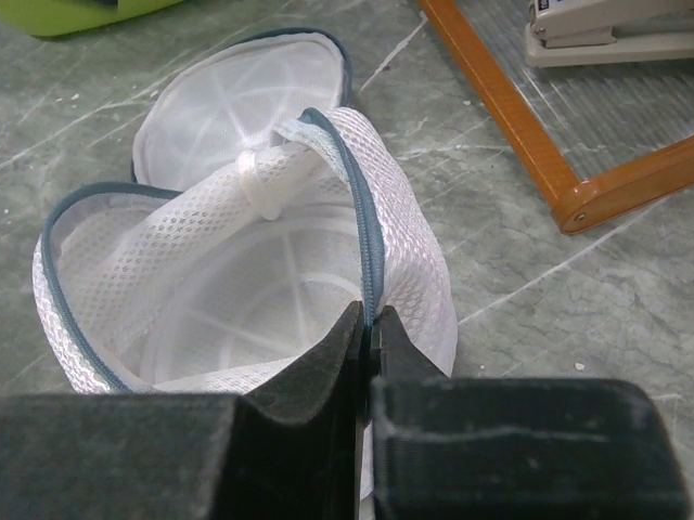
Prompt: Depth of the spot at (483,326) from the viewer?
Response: about 24.4 centimeters

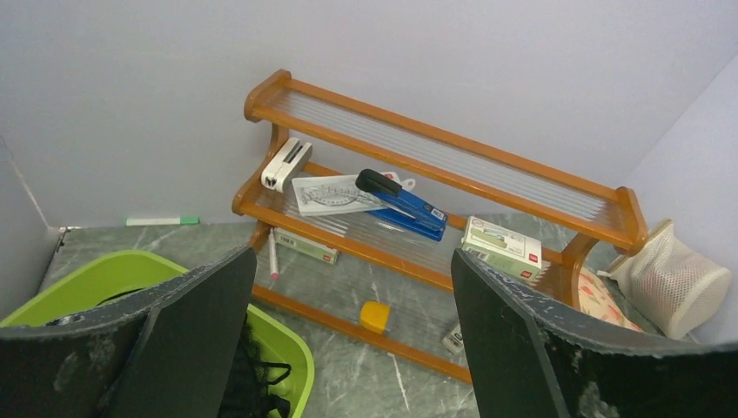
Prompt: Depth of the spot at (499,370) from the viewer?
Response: about 9.7 centimeters

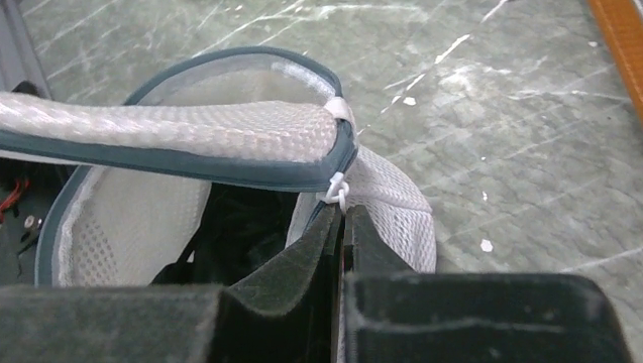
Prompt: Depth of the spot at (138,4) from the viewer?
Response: about 48.1 centimeters

